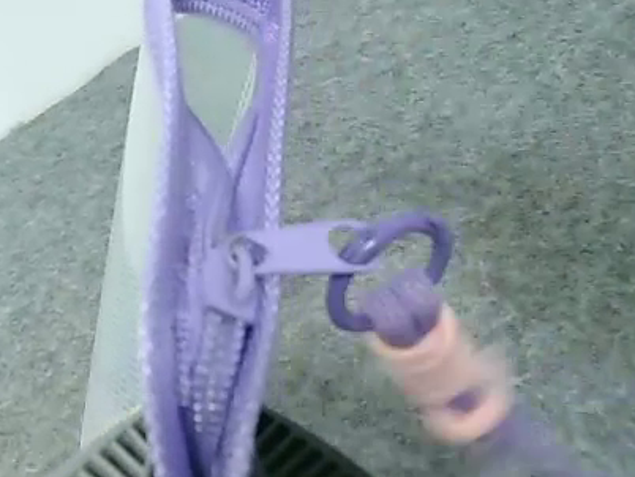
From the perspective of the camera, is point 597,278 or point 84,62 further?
point 84,62

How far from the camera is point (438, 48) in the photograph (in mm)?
488

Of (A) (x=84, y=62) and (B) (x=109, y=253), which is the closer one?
(B) (x=109, y=253)

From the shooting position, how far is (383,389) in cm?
30.0

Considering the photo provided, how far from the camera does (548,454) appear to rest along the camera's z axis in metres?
0.270

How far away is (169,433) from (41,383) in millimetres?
253

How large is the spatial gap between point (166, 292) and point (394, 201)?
28.6 centimetres

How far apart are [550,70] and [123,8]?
12.27 inches

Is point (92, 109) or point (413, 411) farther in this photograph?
point (92, 109)

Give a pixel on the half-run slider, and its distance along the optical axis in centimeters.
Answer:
[237,253], 11.0 centimeters

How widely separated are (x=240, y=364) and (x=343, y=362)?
0.205m

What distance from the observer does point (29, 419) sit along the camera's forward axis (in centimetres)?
31.5

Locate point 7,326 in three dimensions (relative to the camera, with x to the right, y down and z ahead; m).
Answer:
(-0.164, 0.046, 0.362)

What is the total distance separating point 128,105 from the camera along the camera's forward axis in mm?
506

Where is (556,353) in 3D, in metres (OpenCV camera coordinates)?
(0.098, 0.047, 0.302)

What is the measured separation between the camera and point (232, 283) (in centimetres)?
11.0

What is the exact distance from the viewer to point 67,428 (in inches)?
12.12

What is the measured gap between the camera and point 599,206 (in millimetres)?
361
